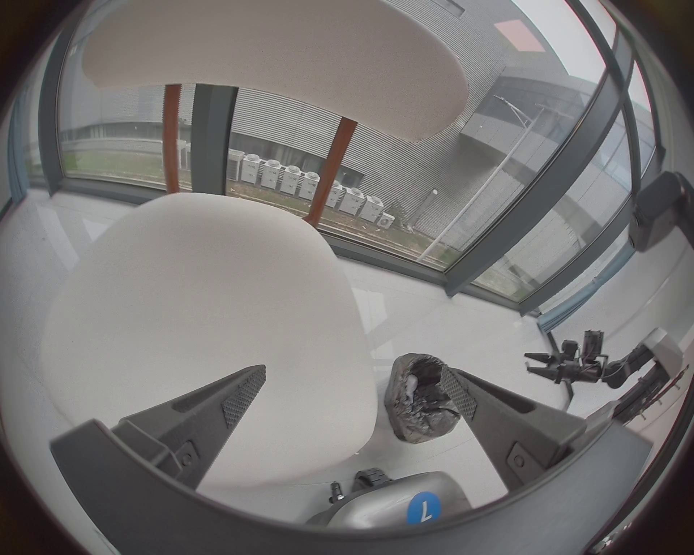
please estimate depth for the surface at x=301, y=132
Use a full sentence. -> Along the camera's viewing axis, the surface at x=301, y=132 is 56.1 centimeters out.
Is the surface at x=448, y=339 more than 57 centimeters from where the picture was taken? -> Yes
Estimate depth: the surface at x=342, y=229. Use a full sentence. -> The camera sees the surface at x=342, y=229 at a depth of 97.1 centimeters.
The surface at x=277, y=183 from the surface at x=417, y=369, distance? Use a full sentence. -> The 3D distance between the surface at x=277, y=183 and the surface at x=417, y=369 comes to 88.3 centimeters.
As seen in the photo, which lies farther from the camera: the surface at x=417, y=369 or the surface at x=453, y=357? Use a full sentence. -> Between the surface at x=417, y=369 and the surface at x=453, y=357, the object deeper in the scene is the surface at x=453, y=357.
Tell me the distance between the surface at x=462, y=429 and the surface at x=342, y=229. Use a full sentence. -> The surface at x=462, y=429 and the surface at x=342, y=229 are 114.3 centimeters apart.
How much is the distance from the surface at x=448, y=339 to the surface at x=301, y=132? Use a full sentence. -> Taking depth into account, the surface at x=448, y=339 and the surface at x=301, y=132 are 120.0 centimeters apart.
Is the camera more than 30 centimeters away from the surface at x=462, y=429? -> Yes
